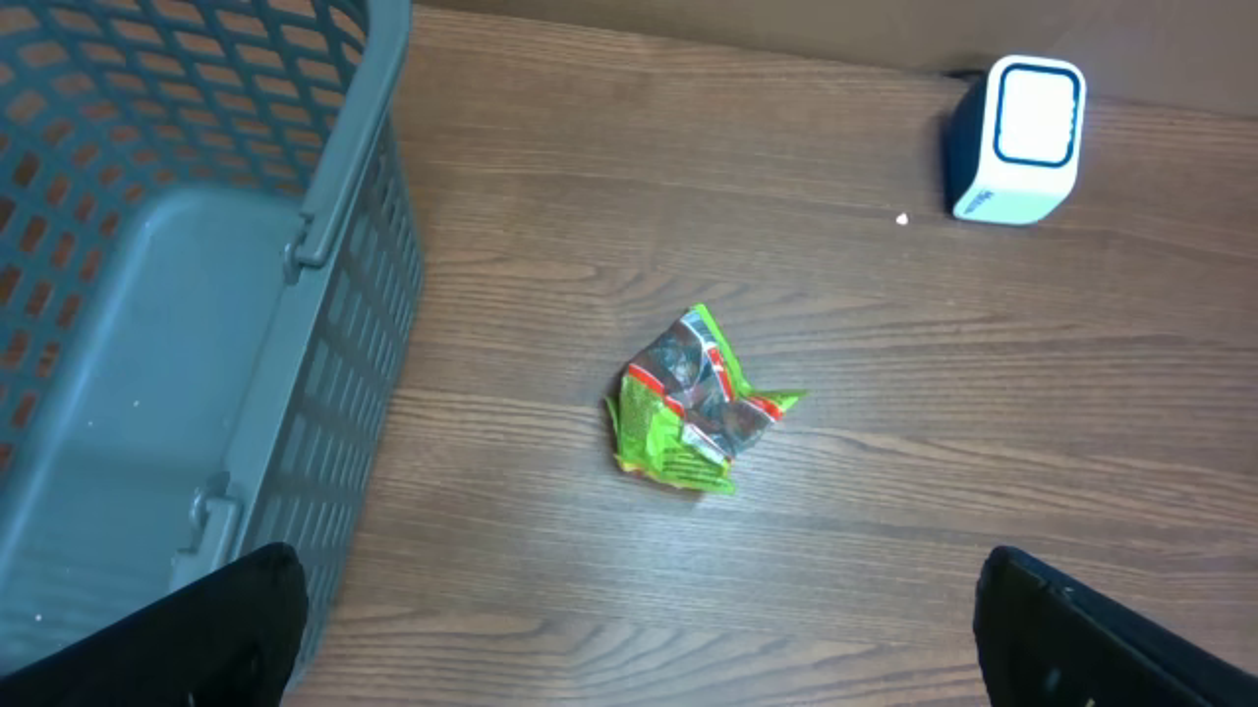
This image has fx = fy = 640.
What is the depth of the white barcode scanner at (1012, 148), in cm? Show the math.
Physical size ≈ 14.1 cm
Edge pixels: (1005, 222), (1022, 56)
Size in pixels = sqrt((1022 - 1005)^2 + (222 - 56)^2) = 167 px
Depth = focal length * physical size / size in pixels = 640 * 14.1 / 167 = 54.0 cm
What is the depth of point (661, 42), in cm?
62.7
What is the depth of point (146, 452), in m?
0.48
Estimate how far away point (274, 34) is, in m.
0.35
